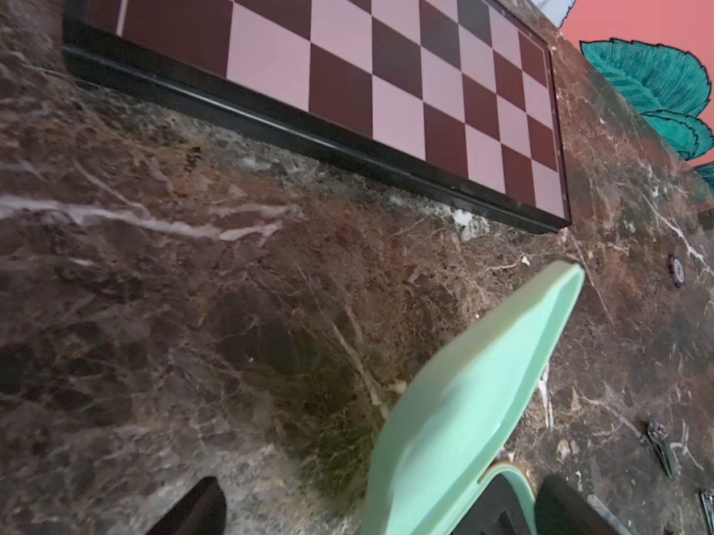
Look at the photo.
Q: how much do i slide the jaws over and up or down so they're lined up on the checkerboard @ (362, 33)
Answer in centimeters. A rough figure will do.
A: left by 1 / up by 10
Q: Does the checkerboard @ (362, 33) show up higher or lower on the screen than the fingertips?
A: higher
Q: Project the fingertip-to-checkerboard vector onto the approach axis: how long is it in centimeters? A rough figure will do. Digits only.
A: 15
